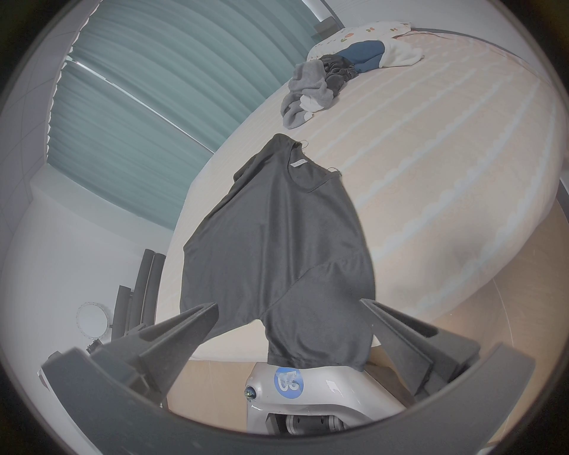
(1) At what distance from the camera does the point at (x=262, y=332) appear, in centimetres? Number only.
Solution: 21.4
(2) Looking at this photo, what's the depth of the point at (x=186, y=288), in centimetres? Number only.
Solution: 44.3
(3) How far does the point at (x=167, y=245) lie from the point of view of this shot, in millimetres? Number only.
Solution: 2160
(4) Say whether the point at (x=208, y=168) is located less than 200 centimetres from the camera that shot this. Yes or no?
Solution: yes
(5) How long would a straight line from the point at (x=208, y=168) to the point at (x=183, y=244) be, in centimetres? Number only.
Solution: 69.6
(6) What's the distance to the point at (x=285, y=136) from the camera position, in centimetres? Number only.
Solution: 37.8
